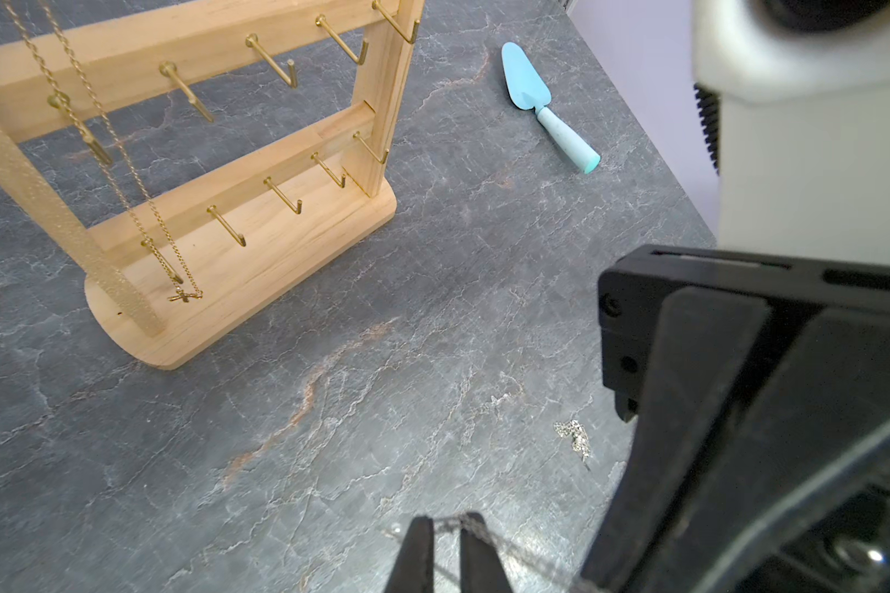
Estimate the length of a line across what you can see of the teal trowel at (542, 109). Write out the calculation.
Physical size ≈ 19.3 cm
Edge pixels: (502, 54), (588, 172)
Size in the image = √((588 − 502)² + (172 − 54)²) = 146 px
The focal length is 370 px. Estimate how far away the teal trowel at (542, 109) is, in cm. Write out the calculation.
Depth = focal length × physical size ÷ size in the image = 370 × 19.3 ÷ 146 = 48.9 cm
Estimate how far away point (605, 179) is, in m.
0.51
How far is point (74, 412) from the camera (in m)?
0.24
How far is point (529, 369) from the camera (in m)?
0.37
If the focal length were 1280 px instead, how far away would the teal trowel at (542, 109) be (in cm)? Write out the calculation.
Depth = focal length × physical size ÷ size in the image = 1280 × 19.3 ÷ 146 = 169.2 cm
